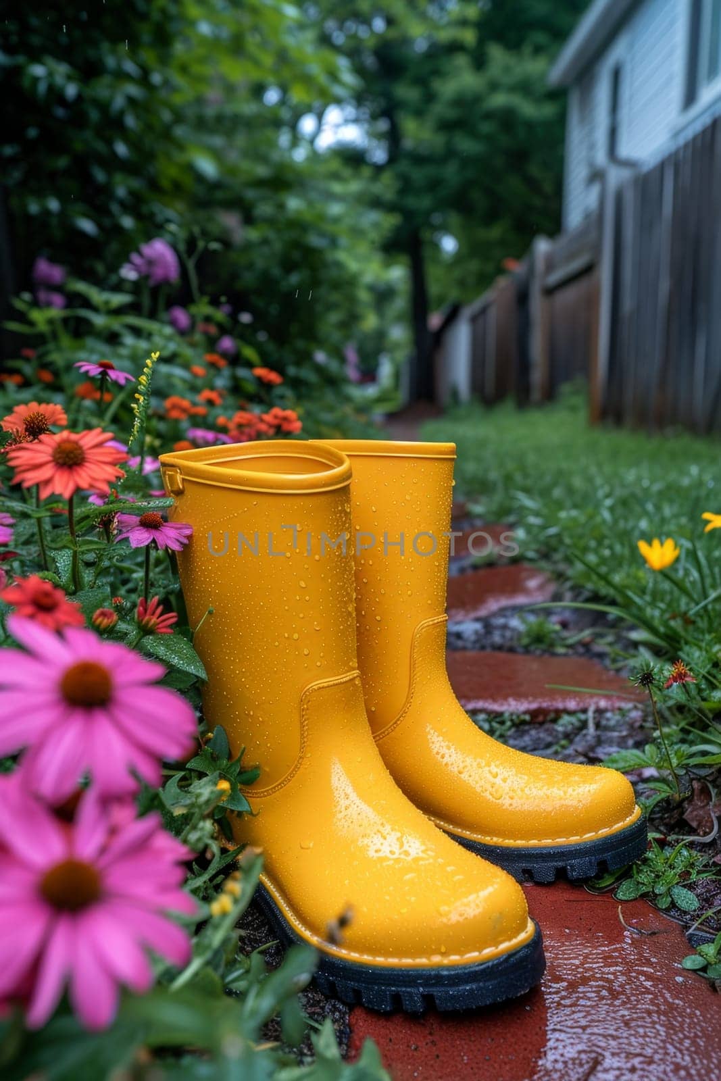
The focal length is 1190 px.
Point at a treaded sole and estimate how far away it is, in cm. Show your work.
Pixel: (419, 981)
Edge pixels: (279, 935), (534, 985)
Apparent size = sqrt((534 - 279)**2 + (985 - 935)**2) = 260 px
Actual size ~ 16.0 cm
Distance from the camera = focal length * actual size / apparent size = 1190 * 16.0 / 260 = 73.2 cm
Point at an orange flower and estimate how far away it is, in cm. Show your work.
Pixel: (67, 463)
Edge pixels: (11, 465), (126, 459)
Apparent size = sqrt((126 - 11)**2 + (465 - 459)**2) = 115 px
Actual size ~ 7.0 cm
Distance from the camera = focal length * actual size / apparent size = 1190 * 7.0 / 115 = 72.4 cm
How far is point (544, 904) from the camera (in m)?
0.831
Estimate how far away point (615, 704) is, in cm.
106.6
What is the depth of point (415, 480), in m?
0.922
